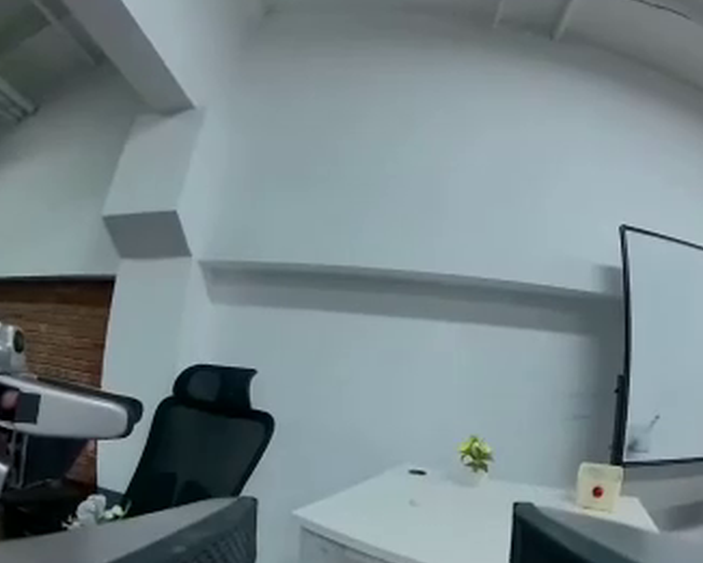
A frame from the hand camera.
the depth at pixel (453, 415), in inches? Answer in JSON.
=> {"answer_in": 46.6}
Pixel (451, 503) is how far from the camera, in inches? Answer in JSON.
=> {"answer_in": 27.0}
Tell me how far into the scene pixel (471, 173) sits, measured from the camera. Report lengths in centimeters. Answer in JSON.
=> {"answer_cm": 131.4}
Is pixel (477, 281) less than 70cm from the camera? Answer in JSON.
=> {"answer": false}
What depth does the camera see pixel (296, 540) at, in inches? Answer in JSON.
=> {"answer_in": 43.3}
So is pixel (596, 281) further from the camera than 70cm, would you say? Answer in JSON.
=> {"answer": true}
